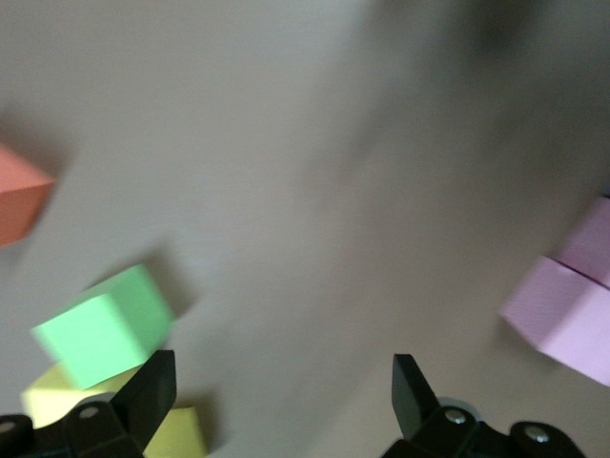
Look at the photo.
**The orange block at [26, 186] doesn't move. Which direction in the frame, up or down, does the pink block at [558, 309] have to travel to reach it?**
Up

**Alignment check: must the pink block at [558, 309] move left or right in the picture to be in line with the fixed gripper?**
Left

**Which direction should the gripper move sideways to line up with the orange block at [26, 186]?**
Left

